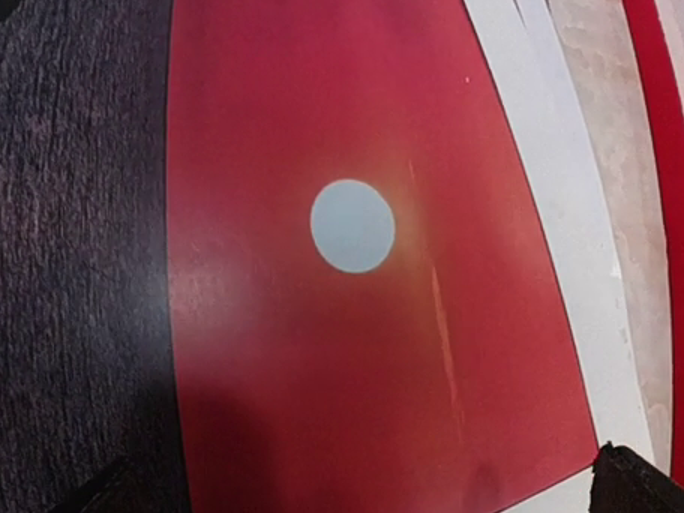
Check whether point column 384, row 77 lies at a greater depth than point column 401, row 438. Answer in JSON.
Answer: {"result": true}
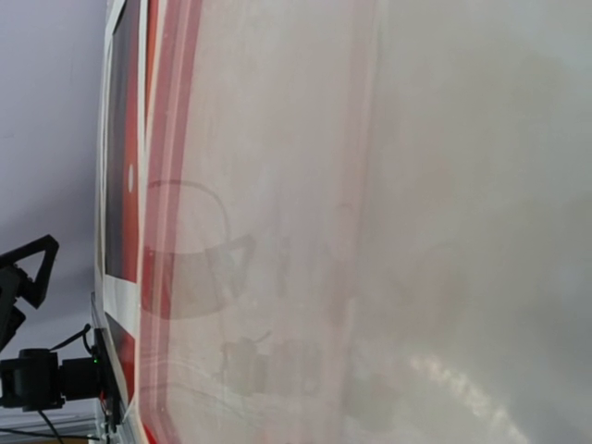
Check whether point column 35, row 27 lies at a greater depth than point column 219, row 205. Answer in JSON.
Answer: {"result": true}
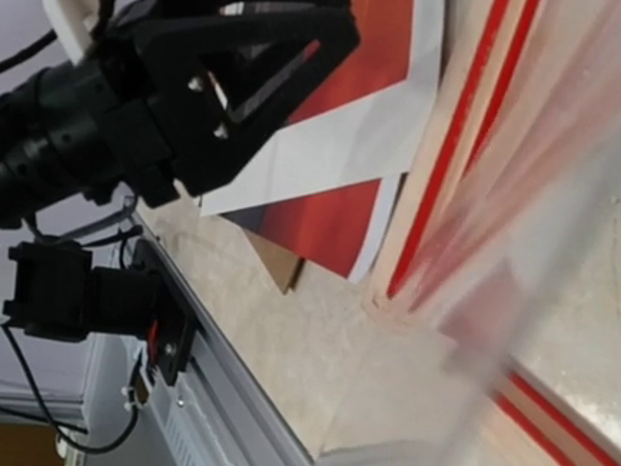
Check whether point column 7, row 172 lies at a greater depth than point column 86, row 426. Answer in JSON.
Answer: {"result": false}
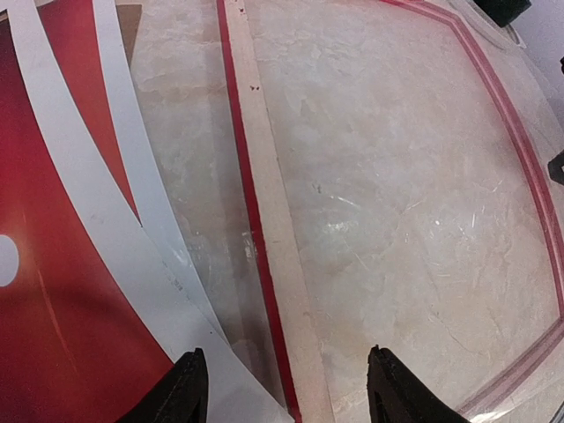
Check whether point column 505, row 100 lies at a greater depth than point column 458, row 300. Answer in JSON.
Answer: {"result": true}
